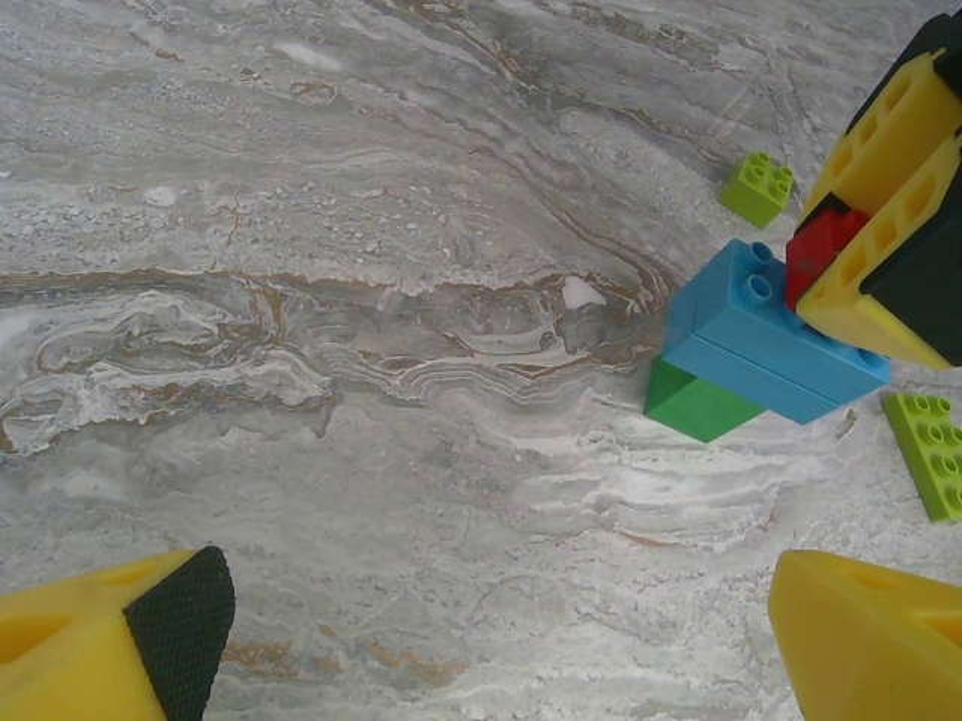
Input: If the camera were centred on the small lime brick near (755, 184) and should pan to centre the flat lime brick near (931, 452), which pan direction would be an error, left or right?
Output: left
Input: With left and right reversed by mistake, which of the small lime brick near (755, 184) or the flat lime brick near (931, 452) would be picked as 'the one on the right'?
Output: the small lime brick
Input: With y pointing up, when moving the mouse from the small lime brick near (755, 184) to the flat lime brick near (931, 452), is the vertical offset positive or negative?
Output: negative
